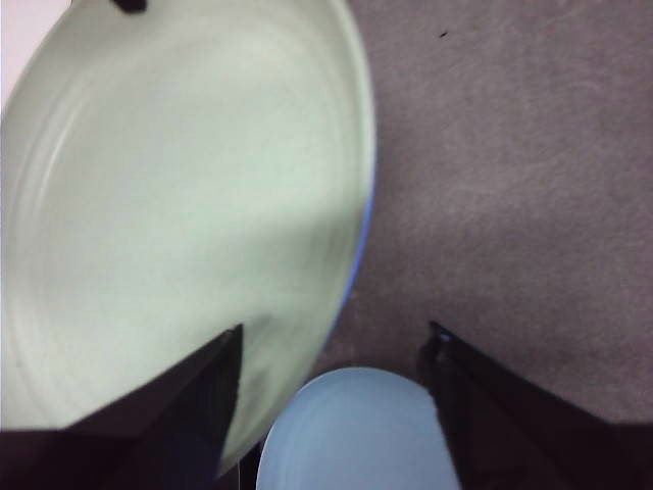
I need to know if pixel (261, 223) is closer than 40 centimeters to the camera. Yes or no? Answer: Yes
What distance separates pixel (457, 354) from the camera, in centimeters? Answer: 10.9 centimeters
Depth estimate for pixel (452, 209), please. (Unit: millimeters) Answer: 304 millimeters
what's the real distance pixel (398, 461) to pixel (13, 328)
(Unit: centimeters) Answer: 23.4 centimeters
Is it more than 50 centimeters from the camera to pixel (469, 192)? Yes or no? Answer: No
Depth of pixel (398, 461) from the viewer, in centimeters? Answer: 30.6 centimeters
